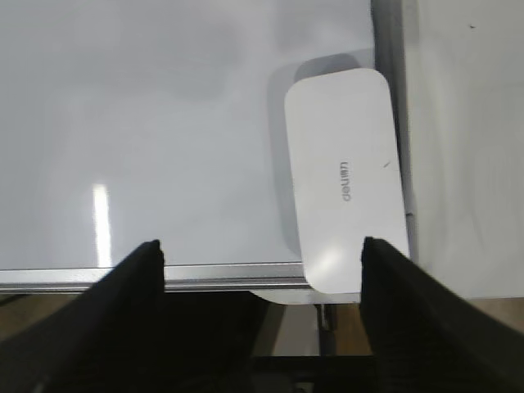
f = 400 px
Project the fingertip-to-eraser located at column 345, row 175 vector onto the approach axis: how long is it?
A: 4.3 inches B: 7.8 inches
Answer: A
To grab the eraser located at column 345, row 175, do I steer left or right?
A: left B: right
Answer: B
